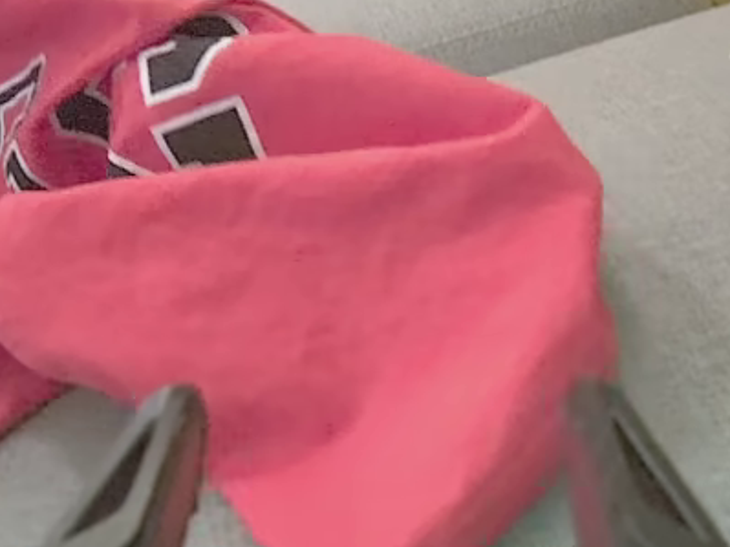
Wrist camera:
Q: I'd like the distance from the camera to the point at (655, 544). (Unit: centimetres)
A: 8 cm
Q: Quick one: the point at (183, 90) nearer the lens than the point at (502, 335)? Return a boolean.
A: false
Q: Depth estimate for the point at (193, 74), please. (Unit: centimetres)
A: 26 cm
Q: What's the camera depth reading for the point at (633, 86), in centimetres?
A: 35 cm
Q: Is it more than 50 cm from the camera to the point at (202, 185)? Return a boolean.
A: false
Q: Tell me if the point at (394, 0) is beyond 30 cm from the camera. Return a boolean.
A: true
